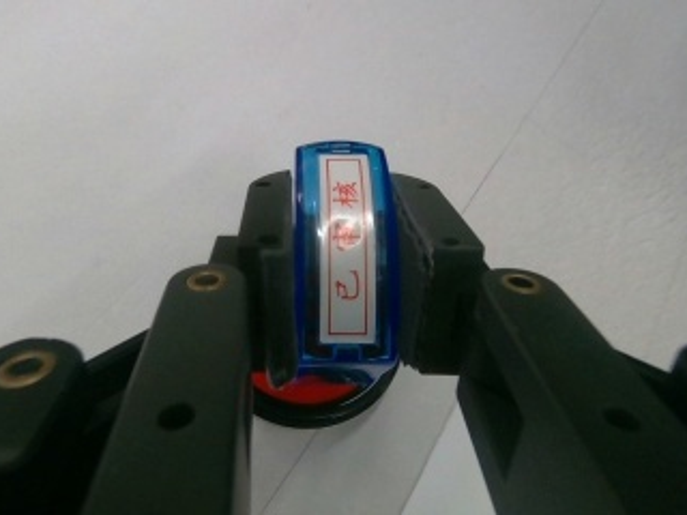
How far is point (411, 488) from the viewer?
152 millimetres

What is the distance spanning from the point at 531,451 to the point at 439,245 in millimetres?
36

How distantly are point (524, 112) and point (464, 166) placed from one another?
52mm

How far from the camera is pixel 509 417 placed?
3.04 inches

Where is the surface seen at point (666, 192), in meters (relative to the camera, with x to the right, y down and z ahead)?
(0.155, -0.032, 0.236)

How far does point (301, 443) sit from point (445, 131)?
0.486 feet

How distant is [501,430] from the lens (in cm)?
7.7

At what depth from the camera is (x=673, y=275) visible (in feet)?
0.708

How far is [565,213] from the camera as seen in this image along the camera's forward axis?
21.5 centimetres

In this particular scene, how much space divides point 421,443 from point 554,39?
228mm

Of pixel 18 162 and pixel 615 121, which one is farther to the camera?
pixel 615 121

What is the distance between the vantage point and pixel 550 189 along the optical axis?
0.218m

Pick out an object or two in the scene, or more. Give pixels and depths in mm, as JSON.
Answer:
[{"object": "blue stamp", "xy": [346, 258], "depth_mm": 100}]

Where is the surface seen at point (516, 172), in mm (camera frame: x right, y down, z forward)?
(78, -38, 218)

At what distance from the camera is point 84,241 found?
0.514ft

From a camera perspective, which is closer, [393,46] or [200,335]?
[200,335]

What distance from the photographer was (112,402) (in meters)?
0.068

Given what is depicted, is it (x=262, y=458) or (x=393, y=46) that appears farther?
(x=393, y=46)
